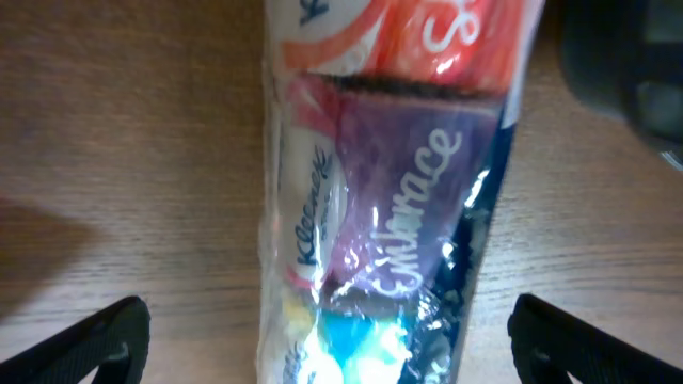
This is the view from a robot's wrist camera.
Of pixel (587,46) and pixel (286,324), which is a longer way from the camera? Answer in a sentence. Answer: Pixel (587,46) is the farther one.
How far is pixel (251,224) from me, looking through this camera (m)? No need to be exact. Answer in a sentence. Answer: The camera is 0.15 metres from pixel (251,224).
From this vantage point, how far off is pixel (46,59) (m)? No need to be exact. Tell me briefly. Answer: Approximately 0.11 metres.
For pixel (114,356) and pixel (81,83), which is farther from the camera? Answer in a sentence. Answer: The farther one is pixel (81,83).
